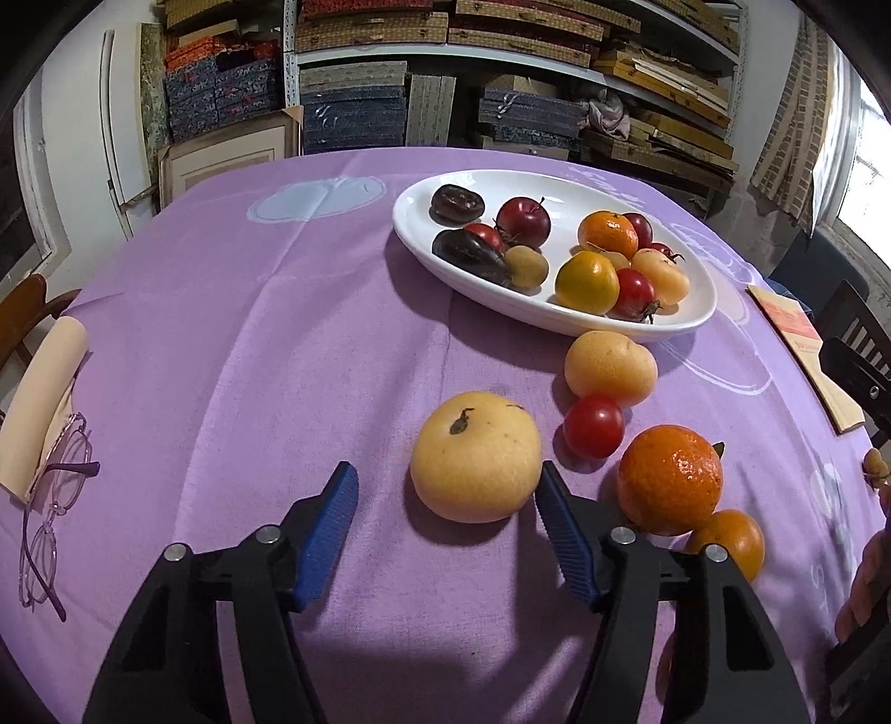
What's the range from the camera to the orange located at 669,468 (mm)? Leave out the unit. 98
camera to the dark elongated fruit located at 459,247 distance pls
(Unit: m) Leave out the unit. 0.167
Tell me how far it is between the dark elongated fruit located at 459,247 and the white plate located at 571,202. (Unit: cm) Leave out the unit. 21.8
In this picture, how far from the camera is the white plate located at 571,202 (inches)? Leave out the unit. 12.0
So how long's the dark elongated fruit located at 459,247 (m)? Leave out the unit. 0.044
